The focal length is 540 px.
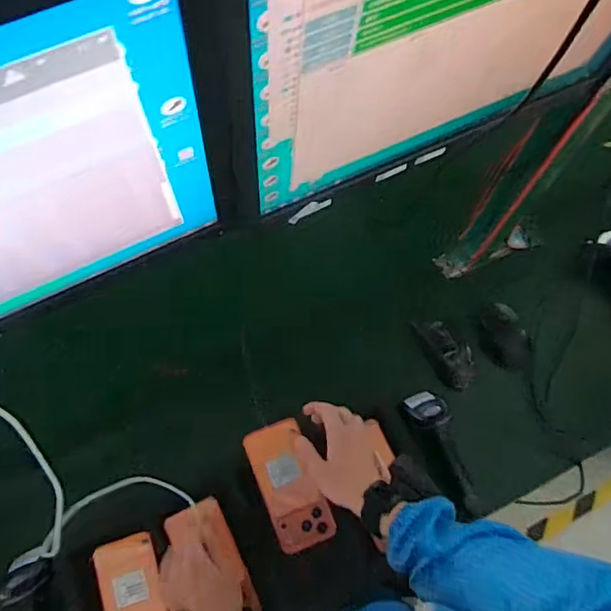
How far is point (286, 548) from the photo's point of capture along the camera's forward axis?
0.688 metres

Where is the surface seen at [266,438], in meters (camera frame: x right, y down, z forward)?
(-0.051, 0.175, 0.717)

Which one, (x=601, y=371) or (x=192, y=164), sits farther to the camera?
(x=601, y=371)

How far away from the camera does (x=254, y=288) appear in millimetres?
769

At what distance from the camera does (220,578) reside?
0.625m

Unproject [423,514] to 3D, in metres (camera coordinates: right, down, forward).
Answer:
(0.117, 0.206, 0.536)

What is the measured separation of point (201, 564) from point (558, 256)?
2.330 ft

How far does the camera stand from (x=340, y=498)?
600mm

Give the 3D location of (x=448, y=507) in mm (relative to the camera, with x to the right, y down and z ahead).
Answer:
(150, 211, 568)

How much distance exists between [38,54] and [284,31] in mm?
114

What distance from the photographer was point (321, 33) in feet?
0.902

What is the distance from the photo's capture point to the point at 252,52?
10.55 inches

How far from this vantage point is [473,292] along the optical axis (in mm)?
913

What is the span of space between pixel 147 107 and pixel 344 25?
10.8 centimetres

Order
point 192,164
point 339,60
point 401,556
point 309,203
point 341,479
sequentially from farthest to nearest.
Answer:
point 341,479
point 401,556
point 309,203
point 192,164
point 339,60

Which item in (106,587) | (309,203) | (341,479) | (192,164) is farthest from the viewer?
(106,587)

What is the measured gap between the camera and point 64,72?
21.9 cm

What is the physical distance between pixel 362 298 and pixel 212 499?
353 mm

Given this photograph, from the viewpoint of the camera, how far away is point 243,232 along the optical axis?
29.46 inches

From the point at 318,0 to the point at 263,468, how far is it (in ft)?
1.920

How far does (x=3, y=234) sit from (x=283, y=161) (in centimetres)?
18.8

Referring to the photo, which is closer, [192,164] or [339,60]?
[339,60]

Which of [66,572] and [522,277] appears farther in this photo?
[522,277]
